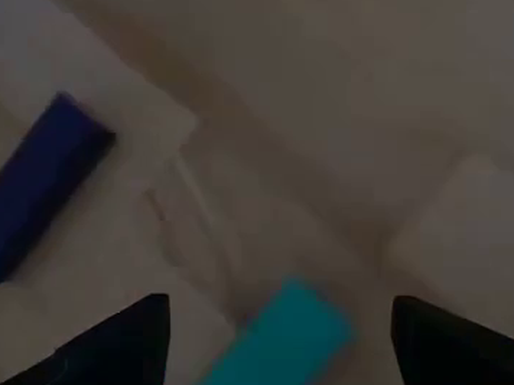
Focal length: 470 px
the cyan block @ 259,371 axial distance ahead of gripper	1.0 inches
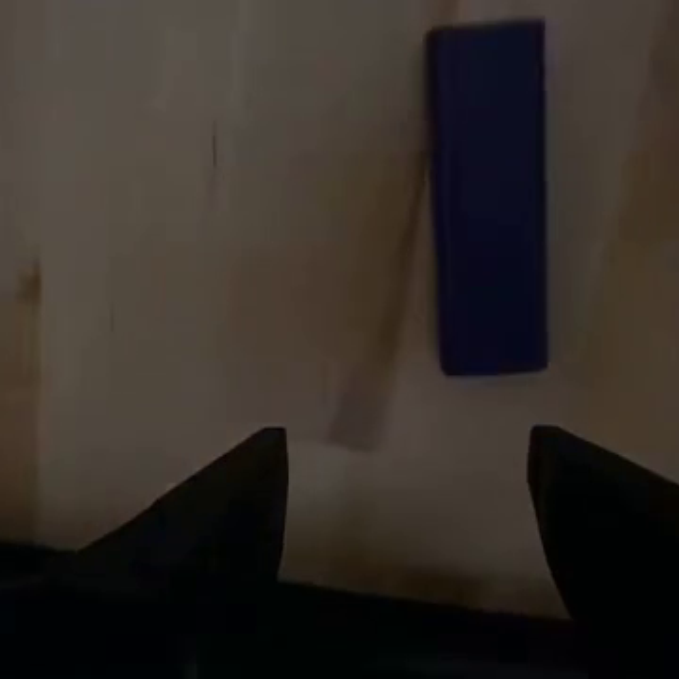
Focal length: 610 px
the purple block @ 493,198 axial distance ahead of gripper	1.8 inches
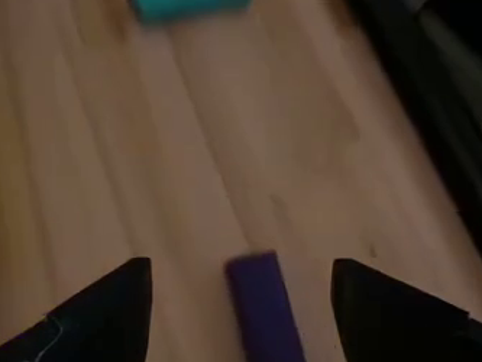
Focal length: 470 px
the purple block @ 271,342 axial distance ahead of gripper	3.0 inches
